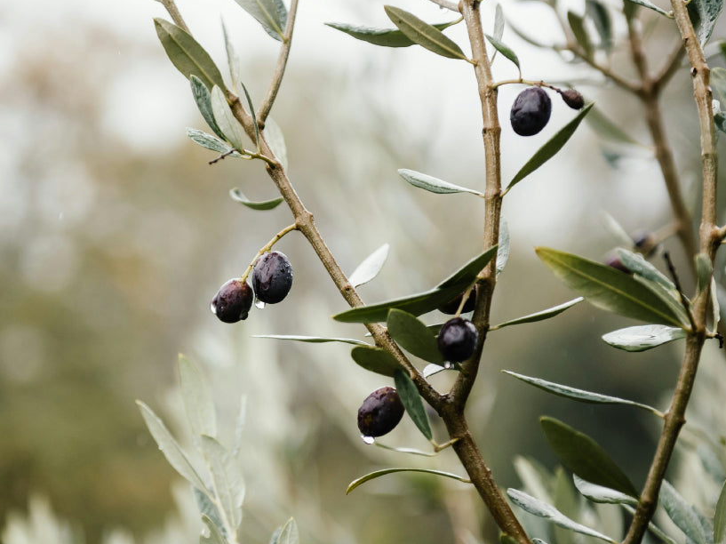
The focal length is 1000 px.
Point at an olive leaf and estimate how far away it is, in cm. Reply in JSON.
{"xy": [382, 33], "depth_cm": 36.2}
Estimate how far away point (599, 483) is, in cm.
32.6
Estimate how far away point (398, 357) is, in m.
0.321
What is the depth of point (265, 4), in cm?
35.6
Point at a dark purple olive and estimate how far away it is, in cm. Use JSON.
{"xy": [272, 277], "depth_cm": 38.5}
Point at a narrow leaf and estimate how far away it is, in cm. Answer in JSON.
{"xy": [423, 298], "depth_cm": 31.6}
